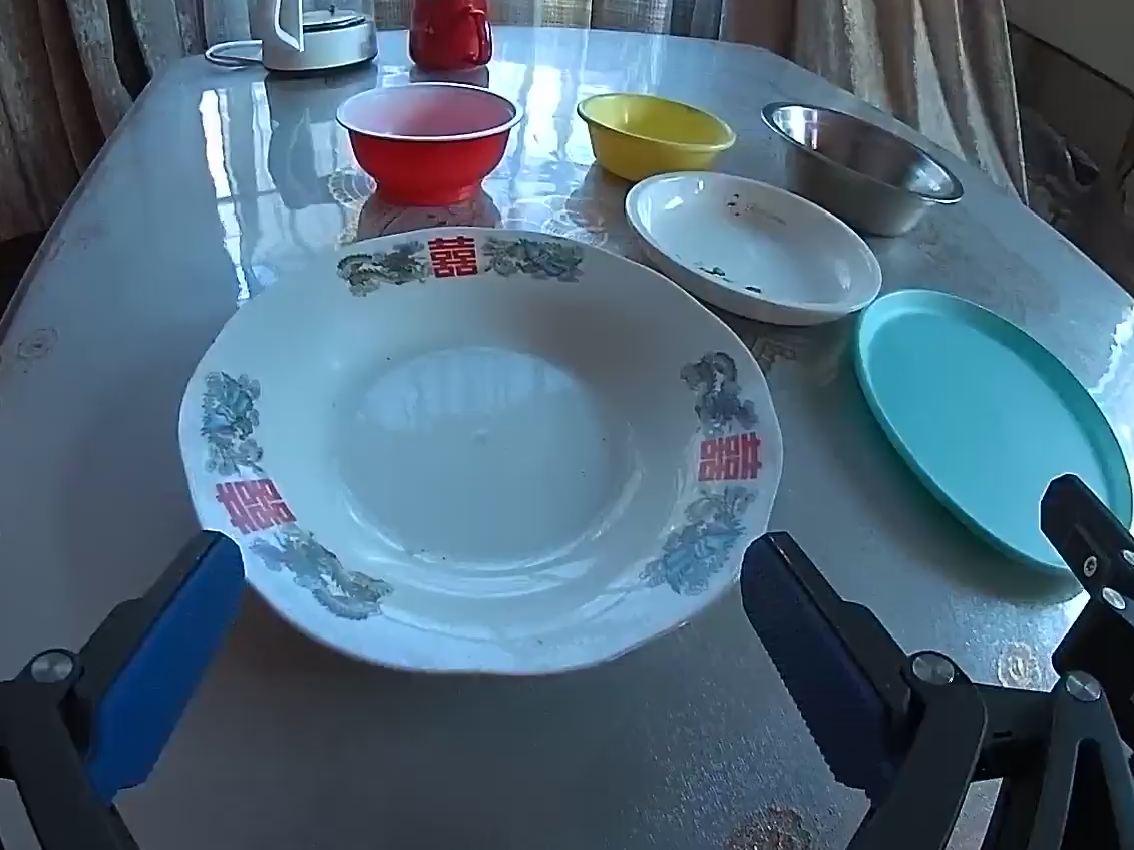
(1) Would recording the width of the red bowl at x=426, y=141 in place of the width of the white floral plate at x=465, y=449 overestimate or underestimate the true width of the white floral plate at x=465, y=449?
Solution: Underestimate.
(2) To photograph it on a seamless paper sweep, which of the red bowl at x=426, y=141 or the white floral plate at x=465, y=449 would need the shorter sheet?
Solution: The red bowl.
